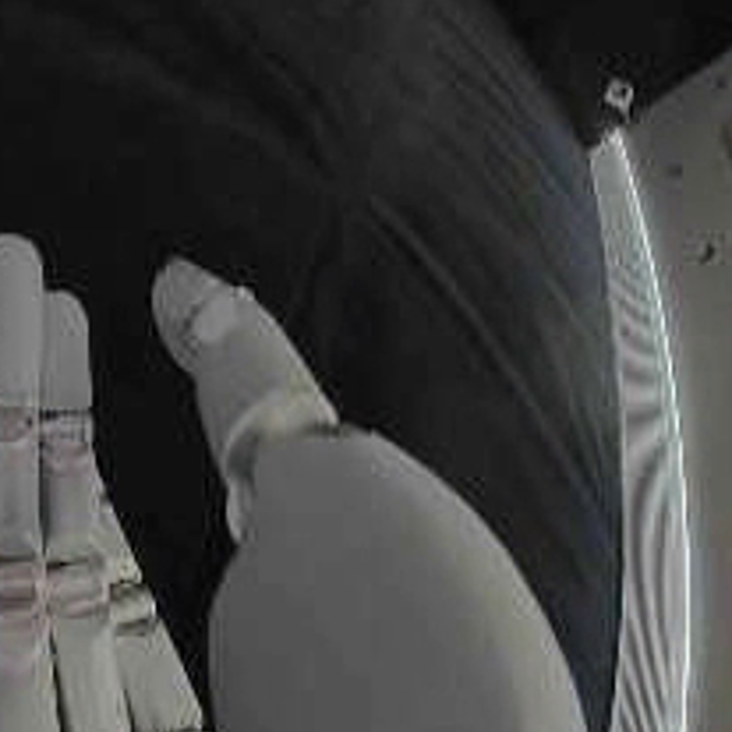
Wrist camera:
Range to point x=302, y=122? That's 97.2 cm.
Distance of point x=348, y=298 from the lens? The depth is 89.2 cm.
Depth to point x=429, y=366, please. Roughly 100.7 cm.
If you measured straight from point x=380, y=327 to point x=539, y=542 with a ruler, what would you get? About 60.9 cm apart.
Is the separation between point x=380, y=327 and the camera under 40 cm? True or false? False.
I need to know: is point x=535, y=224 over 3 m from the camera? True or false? False.
